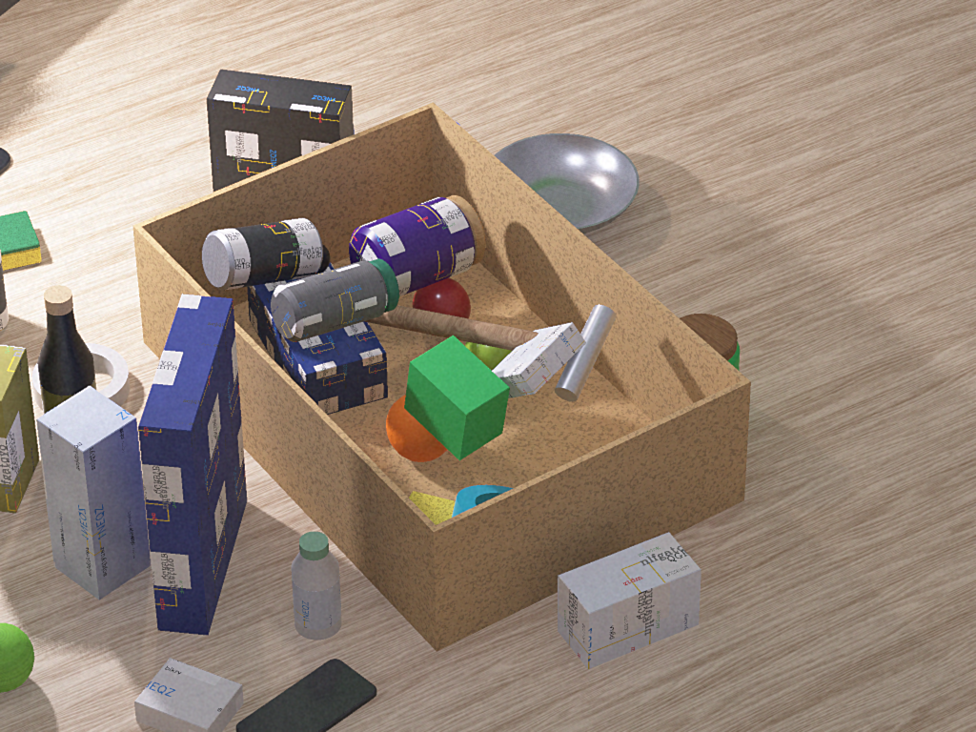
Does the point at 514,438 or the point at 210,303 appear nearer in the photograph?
the point at 210,303

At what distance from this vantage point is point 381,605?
3.662 metres

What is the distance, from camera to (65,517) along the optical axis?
3.632 metres

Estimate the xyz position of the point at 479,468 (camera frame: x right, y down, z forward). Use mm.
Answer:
(-9, 112, 3817)

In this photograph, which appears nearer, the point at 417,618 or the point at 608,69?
the point at 417,618

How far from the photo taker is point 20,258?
4.081m

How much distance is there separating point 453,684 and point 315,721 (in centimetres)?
15.0

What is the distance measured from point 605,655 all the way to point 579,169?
81.4 cm

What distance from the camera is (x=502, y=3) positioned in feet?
14.732

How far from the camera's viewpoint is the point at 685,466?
3684 mm

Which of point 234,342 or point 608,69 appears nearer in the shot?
point 234,342

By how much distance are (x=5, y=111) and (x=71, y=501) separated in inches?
34.11

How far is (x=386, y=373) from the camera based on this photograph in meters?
3.882

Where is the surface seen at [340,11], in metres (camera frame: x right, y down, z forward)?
(-0.188, -0.453, 4.478)

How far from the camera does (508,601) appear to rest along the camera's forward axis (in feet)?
11.925

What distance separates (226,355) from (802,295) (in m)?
0.779

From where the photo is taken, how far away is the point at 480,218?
4.040 metres
